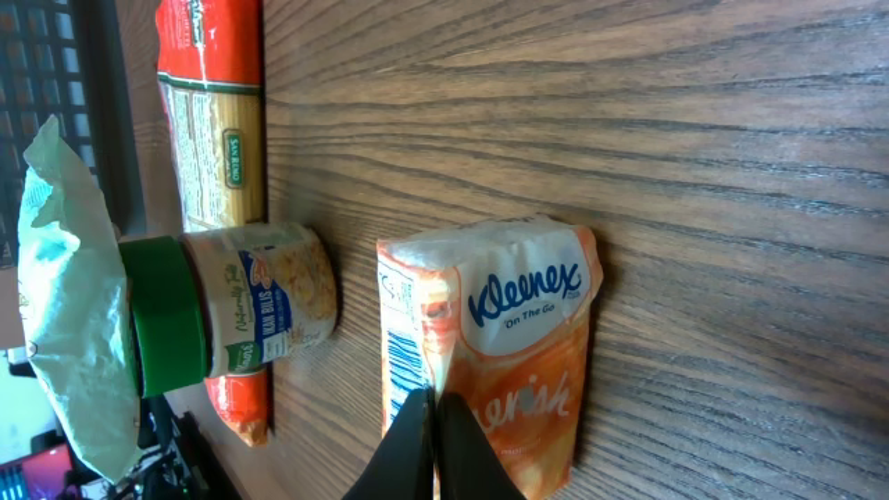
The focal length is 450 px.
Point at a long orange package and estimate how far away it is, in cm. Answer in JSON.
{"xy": [489, 284], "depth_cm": 9.1}
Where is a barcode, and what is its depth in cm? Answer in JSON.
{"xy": [406, 359], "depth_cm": 9.7}
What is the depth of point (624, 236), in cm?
10.7
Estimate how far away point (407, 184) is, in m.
0.167
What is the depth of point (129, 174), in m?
0.582
